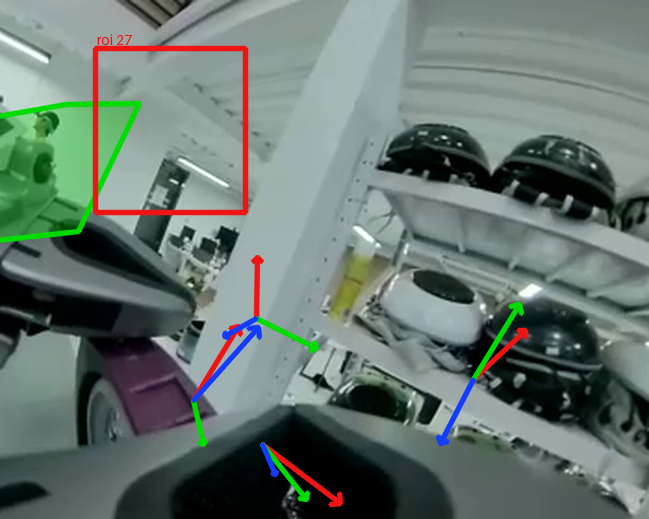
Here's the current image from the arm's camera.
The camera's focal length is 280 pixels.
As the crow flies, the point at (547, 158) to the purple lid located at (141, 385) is 0.761 meters.
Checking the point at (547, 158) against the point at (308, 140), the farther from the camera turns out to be the point at (308, 140).
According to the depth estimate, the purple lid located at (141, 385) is 0.110 meters from the camera.
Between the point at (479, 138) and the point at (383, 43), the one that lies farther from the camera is the point at (479, 138).
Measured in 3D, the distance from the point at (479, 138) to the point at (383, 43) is 1.587 meters.
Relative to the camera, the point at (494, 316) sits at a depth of 0.685 meters.
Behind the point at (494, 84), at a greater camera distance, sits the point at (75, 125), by 1.182 meters.
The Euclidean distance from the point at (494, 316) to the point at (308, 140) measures 0.691 meters.
